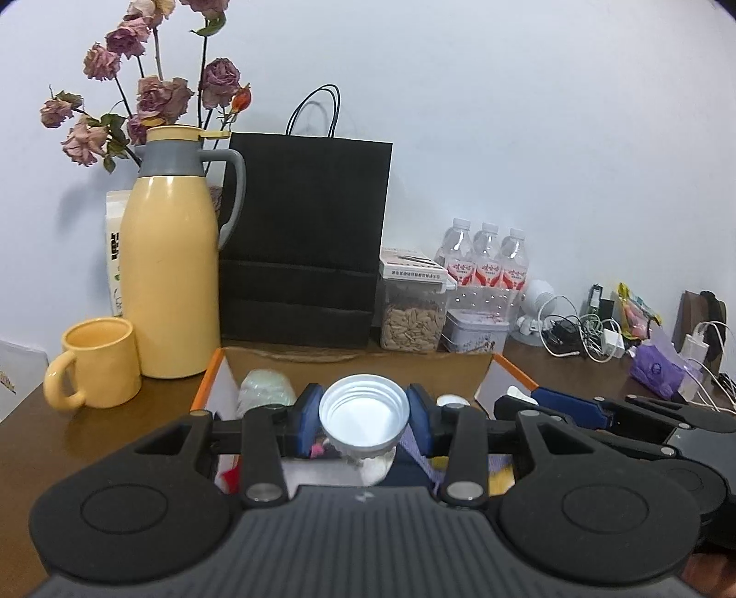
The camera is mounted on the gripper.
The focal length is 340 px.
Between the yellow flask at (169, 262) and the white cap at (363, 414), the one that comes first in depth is the white cap.
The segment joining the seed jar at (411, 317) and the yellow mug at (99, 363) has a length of 43.9 cm.
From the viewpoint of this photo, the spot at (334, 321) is 53.5 cm away.
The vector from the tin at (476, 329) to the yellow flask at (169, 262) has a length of 46.7 cm.
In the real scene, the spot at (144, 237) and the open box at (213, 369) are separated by 18.0 cm, point to point.
